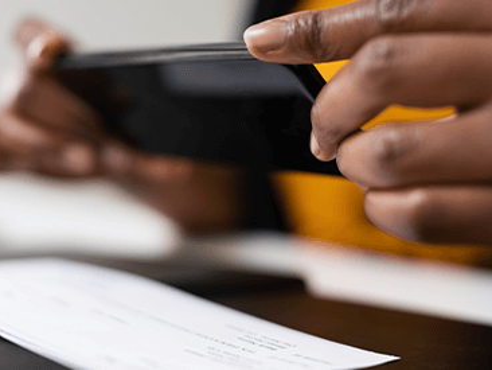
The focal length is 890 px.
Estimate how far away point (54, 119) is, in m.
0.54
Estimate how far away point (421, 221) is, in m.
0.30
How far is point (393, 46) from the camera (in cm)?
28.4
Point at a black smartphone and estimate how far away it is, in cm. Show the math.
Location: (205, 102)
Opposite edges: (57, 73), (334, 162)
Size in the image = √((334 - 57)² + (162 - 73)²) = 291 px
Actual size ≈ 13.0 cm
Distance = focal length · actual size / size in the image = 890 · 13.0 / 291 = 39.8 cm
